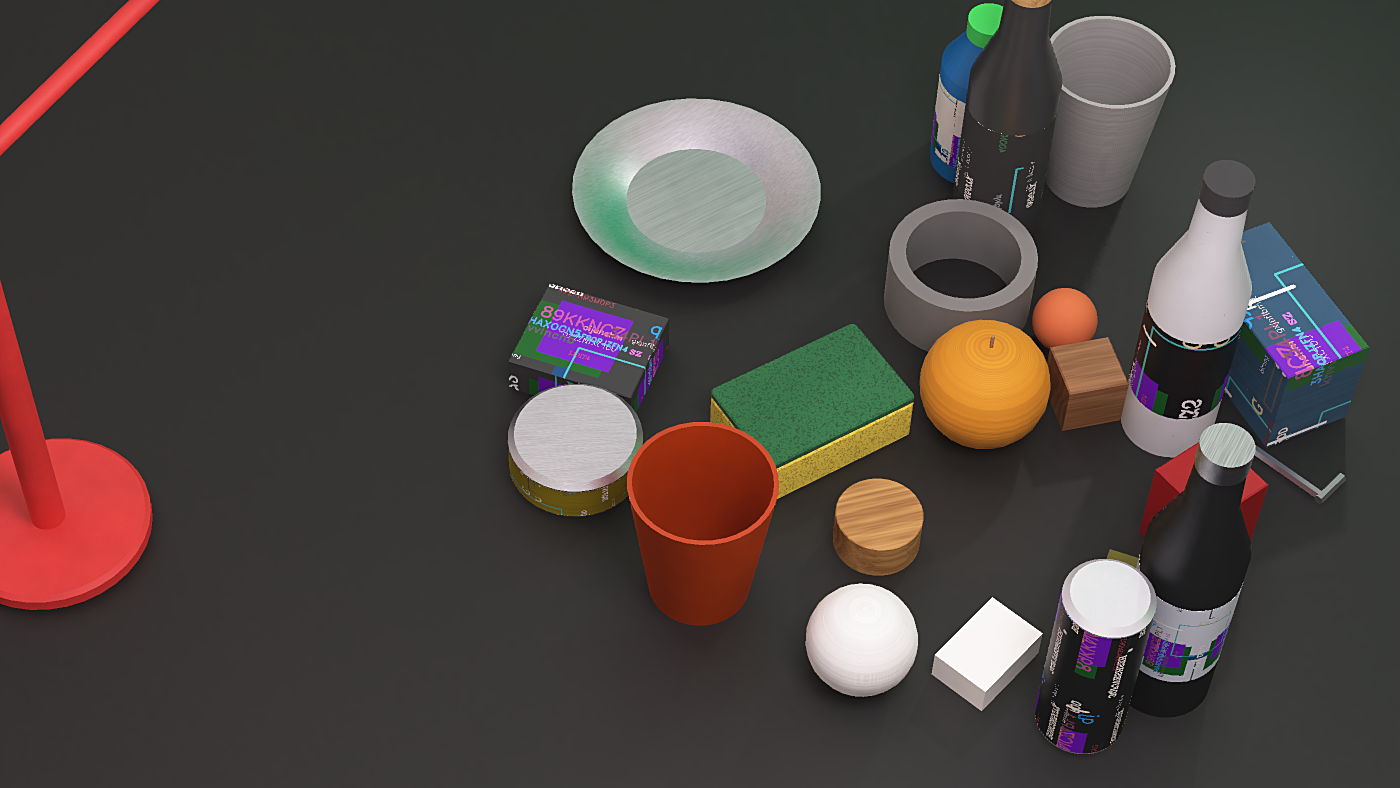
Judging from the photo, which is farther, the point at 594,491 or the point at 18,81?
the point at 18,81

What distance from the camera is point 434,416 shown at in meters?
1.736

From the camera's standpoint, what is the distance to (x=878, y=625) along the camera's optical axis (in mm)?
1567

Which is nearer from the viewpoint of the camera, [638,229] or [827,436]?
[827,436]

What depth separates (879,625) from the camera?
156.7 cm

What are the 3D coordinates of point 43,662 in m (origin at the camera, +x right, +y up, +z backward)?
(-0.394, -0.161, -1.614)

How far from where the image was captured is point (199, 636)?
1.628 meters

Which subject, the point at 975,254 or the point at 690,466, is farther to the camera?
the point at 975,254

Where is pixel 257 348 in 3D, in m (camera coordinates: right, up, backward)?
(-0.291, 0.030, -1.767)

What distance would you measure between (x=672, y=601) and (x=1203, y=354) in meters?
0.358

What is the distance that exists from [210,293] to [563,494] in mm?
303

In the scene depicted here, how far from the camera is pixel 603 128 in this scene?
1874 millimetres

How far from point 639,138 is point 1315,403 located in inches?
19.62

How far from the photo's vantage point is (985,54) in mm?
1725

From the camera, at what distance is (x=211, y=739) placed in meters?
1.584

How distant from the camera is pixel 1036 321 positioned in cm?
176.1

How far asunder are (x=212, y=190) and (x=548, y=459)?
0.351 meters

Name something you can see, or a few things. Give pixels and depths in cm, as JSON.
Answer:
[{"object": "cube", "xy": [1086, 383], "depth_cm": 171.3}]
